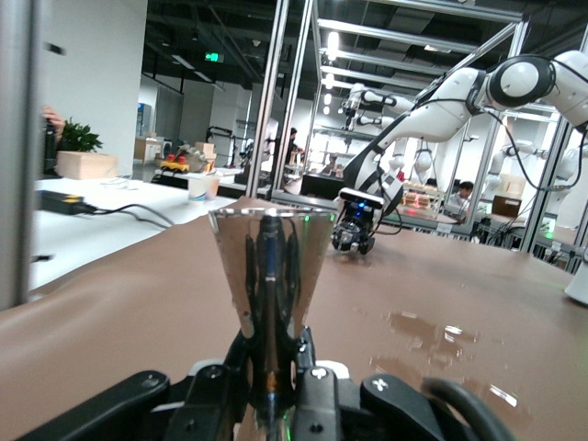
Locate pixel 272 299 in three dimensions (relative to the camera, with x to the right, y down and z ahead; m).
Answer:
(-0.007, 0.022, 0.106)

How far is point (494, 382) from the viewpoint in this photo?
409 millimetres

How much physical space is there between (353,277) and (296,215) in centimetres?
62.9

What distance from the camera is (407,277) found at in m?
0.77

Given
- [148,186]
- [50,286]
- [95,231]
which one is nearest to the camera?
[50,286]

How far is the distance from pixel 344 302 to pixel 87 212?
0.65 meters

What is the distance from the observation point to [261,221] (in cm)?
9.8

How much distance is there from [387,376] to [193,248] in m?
0.63

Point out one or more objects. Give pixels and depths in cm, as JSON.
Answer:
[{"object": "metal cup", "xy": [269, 276], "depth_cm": 10.3}]

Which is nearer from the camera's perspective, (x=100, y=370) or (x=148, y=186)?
(x=100, y=370)

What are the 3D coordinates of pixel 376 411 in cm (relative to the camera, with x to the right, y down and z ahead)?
(2.3, 5.4, 10.3)

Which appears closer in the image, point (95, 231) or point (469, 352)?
point (469, 352)

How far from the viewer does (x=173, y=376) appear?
0.32 metres

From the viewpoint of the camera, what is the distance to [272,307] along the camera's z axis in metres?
0.11

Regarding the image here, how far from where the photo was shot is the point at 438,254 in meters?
1.09

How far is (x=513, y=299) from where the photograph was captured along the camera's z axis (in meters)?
0.76

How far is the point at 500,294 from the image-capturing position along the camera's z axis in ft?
2.57

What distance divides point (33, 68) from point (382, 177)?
87.6 centimetres
